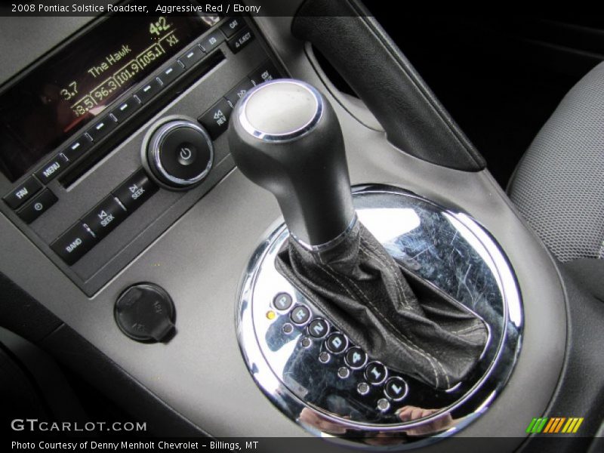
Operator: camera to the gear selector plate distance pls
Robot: 20.0in
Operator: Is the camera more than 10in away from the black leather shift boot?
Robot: yes
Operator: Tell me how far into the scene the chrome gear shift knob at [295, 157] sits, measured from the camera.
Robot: 16.9in
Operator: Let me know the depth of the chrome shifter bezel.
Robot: 19.5in
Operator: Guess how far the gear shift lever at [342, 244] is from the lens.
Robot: 18.5in
